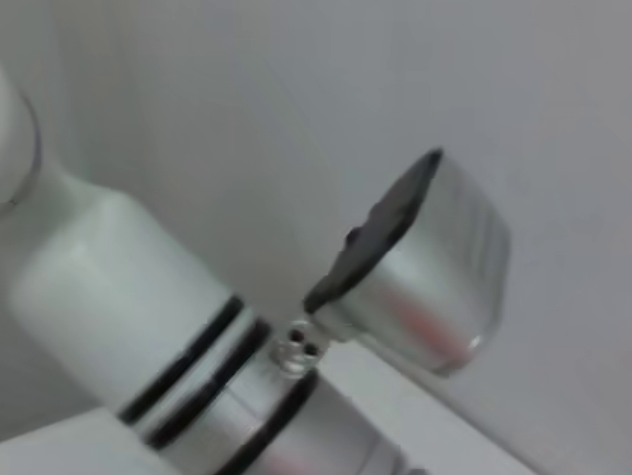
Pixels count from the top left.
How much depth separates the spot at column 620, row 58 from the spot at column 439, row 457? Roughly is fine. Spell it out.
Answer: Eight inches
How much depth separates the spot at column 71, row 463 from the spot at column 124, row 41? Roughly is fine. Spell it out.
Answer: Eighteen inches
Find the depth of the spot at column 604, row 288. Roughly is fine. Spell it out.
Answer: Twenty-one inches
How far is the spot at column 539, row 171 from me, looking through this camera? Roughly is fine. Spell it out.
Answer: Twenty-two inches
Give me the range from the camera to the spot at column 549, row 375. Roughly is fine. Spell it out.
Answer: Twenty-four inches
